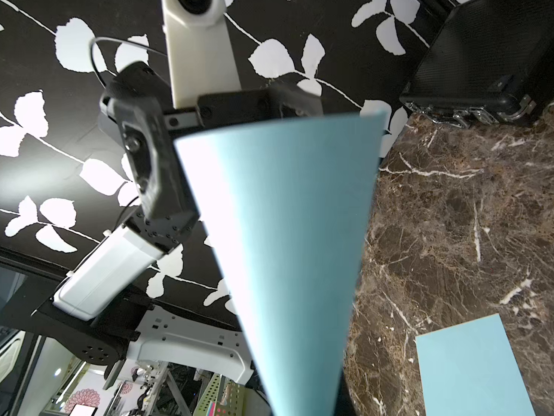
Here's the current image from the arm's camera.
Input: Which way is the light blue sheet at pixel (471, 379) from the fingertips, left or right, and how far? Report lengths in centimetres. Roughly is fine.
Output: 18 cm right
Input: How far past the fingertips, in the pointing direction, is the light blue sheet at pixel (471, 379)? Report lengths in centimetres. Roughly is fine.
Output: 10 cm
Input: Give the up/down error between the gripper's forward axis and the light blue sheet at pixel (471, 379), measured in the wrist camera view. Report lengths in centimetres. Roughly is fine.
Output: 20 cm down
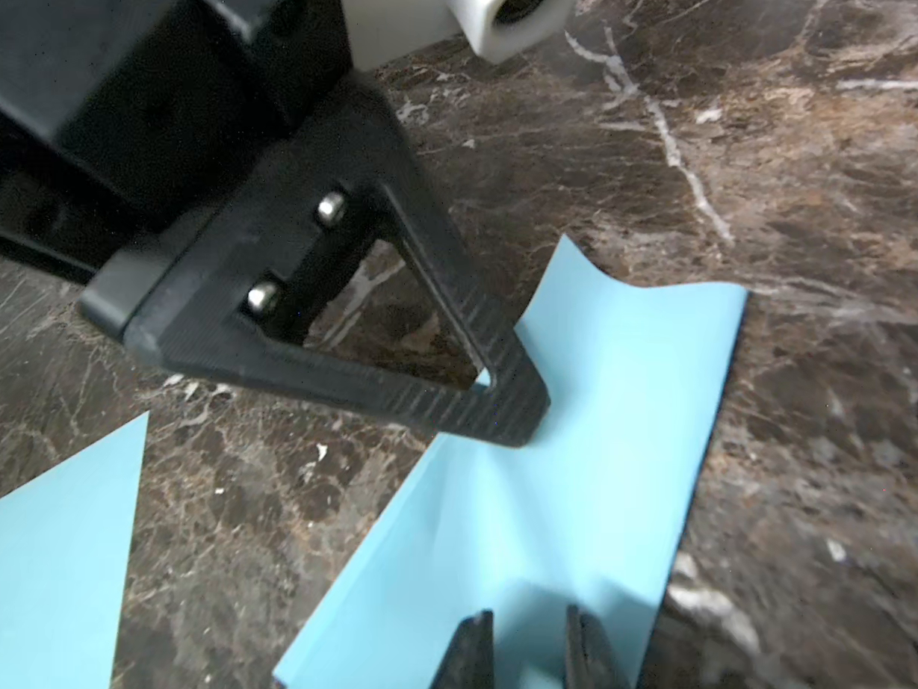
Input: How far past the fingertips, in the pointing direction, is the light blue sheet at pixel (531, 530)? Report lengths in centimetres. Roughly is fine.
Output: 2 cm
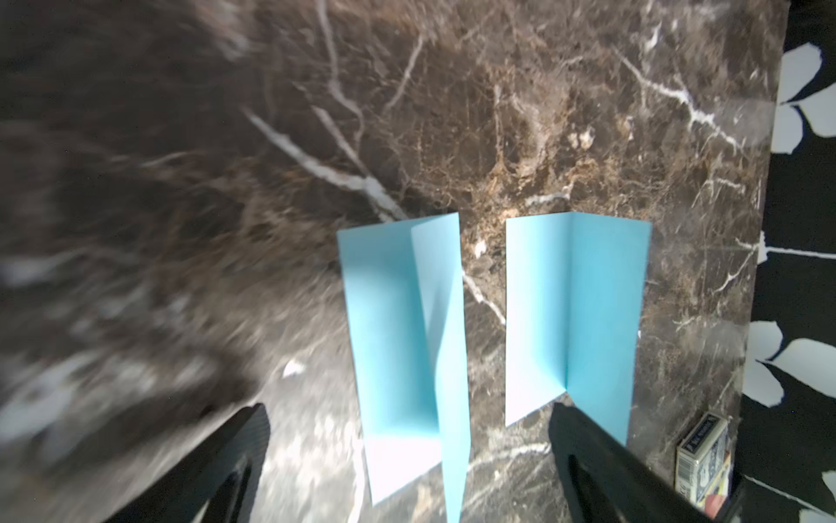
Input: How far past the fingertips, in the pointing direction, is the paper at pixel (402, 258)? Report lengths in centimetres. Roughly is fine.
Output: 5 cm
